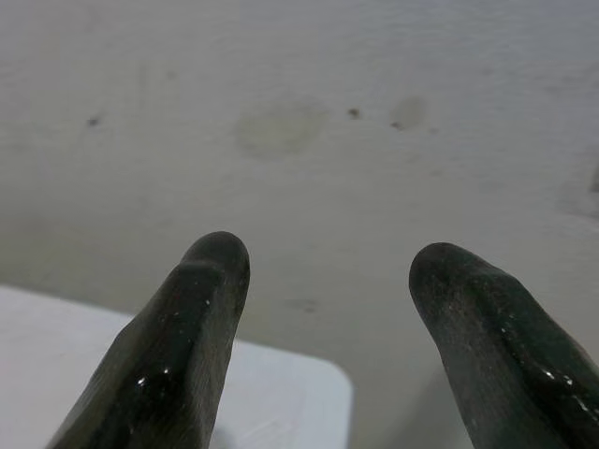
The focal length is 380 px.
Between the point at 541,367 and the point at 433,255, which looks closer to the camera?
the point at 541,367

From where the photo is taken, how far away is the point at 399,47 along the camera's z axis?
28.3cm

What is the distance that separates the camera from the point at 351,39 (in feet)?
0.95

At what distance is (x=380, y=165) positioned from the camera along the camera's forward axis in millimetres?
321

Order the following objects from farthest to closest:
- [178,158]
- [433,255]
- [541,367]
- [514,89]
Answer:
[178,158] > [514,89] > [433,255] > [541,367]

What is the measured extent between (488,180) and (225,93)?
22.8cm

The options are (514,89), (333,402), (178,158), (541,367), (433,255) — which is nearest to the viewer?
(541,367)

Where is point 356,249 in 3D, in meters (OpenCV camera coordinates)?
(0.046, 0.022, 0.356)

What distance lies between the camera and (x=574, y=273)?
31.8cm

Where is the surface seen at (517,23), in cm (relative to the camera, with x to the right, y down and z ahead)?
(14.4, -13.8, 26.2)

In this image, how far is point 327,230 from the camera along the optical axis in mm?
355

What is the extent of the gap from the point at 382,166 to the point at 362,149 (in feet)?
0.07

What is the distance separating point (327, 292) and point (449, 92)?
0.688 feet

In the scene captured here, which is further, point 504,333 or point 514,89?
point 514,89

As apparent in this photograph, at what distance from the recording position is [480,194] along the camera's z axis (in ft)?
1.02

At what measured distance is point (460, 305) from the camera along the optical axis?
7.7 centimetres

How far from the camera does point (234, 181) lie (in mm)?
356

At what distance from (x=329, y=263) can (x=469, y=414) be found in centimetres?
29.1

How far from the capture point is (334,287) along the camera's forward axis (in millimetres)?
377

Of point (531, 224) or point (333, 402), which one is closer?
point (333, 402)

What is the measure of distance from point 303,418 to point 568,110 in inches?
10.83

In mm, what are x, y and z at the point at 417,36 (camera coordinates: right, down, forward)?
(81, -137, 278)

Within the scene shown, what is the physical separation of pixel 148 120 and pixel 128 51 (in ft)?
0.19
